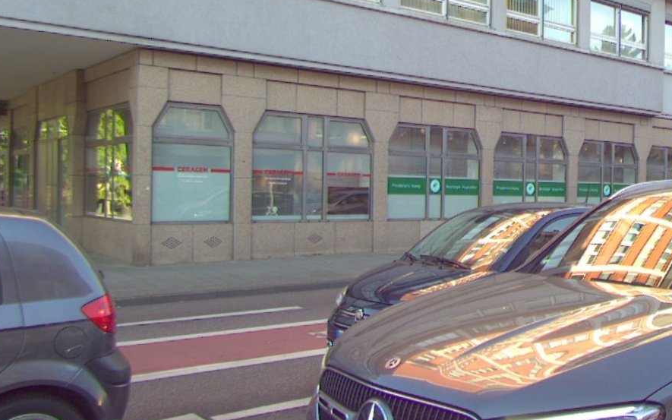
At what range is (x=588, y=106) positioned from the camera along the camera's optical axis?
70.7 feet

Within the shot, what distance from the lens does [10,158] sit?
25.9 meters

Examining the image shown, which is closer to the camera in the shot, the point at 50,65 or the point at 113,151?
the point at 113,151

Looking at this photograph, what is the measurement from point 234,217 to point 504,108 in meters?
8.04

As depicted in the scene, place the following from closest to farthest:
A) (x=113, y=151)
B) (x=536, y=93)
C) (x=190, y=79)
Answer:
1. (x=190, y=79)
2. (x=113, y=151)
3. (x=536, y=93)

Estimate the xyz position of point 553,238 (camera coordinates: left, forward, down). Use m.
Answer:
(-1.21, 4.06, 0.15)

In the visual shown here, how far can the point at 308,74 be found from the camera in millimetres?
16742

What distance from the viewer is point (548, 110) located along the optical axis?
20.8m

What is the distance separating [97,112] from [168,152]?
156 inches

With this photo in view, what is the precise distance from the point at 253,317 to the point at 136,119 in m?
6.25

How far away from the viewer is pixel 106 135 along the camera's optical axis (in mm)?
17181

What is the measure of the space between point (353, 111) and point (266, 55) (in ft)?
8.25

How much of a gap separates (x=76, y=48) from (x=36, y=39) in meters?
1.05

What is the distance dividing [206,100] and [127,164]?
75.9 inches

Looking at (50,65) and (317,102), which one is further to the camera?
(50,65)

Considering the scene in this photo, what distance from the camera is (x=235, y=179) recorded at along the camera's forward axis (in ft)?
52.6

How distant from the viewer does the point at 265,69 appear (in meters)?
16.3

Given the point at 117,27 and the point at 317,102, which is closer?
the point at 117,27

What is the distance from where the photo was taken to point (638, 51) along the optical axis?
903 inches

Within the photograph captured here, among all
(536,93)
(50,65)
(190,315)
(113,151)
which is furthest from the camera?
(536,93)

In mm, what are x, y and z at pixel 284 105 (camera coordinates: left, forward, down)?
(1033, 16558, -2151)

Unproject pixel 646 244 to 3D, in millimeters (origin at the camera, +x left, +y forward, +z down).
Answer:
(-1956, 4518, 213)

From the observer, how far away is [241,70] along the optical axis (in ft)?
52.4
